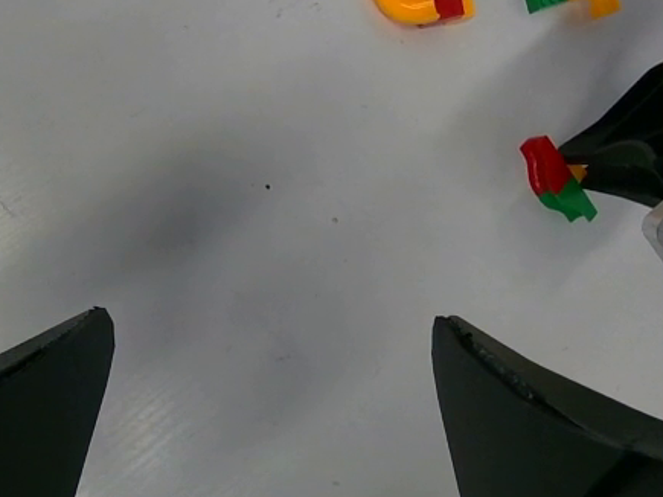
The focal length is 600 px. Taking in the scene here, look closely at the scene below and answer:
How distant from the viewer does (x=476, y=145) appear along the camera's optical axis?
36.1 cm

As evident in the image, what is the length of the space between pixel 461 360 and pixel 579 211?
0.286 meters

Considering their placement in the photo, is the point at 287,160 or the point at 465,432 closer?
the point at 465,432

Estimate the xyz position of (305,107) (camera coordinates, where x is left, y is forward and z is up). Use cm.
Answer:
(1.4, 31.1, 7.3)

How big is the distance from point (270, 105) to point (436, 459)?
22.2 cm

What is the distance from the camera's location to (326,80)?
0.316 m

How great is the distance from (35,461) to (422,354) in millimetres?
264

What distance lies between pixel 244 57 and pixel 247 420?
0.182m

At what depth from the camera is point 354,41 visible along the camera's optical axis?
324mm

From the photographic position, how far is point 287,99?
0.307m

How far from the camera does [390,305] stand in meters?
0.336

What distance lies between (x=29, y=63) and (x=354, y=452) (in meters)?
0.252

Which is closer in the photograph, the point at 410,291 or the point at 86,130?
the point at 86,130

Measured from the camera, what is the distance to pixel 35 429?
0.105 m

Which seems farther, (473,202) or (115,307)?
(473,202)

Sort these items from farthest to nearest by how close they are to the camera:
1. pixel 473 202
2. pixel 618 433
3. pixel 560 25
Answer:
pixel 560 25, pixel 473 202, pixel 618 433

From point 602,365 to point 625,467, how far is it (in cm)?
38.0

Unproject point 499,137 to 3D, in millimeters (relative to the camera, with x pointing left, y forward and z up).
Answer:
(-101, 369, 67)

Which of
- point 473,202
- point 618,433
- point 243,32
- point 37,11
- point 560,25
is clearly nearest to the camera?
point 618,433

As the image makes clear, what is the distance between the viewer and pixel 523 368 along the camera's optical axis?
110 millimetres

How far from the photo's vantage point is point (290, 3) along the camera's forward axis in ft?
1.007

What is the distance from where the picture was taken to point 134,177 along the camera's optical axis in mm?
273

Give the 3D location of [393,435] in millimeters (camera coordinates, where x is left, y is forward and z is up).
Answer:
(-35, 337, -105)
